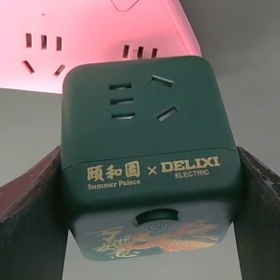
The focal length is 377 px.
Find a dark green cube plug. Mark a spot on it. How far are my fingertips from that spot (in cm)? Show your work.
Where the fingertips would meet: at (154, 157), depth ≈ 14.9 cm
Dark green cube plug: at (142, 118), depth ≈ 12.6 cm
Ahead = object depth - fingertip depth = 12.6 - 14.9 = -2.3 cm
Right of the fingertips ≈ -0.3 cm
Down from the fingertips ≈ -1.6 cm
Total distance = √(ahead² + right² + down²) = √((-2.3)² + (-0.3)² + (-1.6)²) = 2.8 cm
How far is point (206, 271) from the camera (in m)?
0.32
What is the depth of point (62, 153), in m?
0.12
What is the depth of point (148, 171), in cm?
11.5
